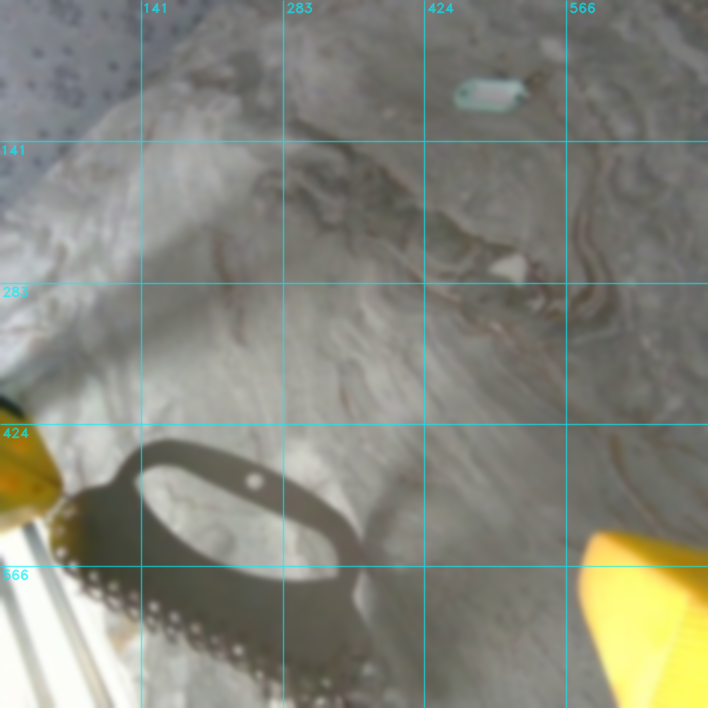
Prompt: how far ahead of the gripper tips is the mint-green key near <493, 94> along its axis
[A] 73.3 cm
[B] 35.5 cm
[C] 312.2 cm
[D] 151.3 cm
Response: [B]

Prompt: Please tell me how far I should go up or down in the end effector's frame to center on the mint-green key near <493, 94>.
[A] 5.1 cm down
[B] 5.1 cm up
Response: [B]

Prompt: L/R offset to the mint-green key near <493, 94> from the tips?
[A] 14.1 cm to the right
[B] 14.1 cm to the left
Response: [A]

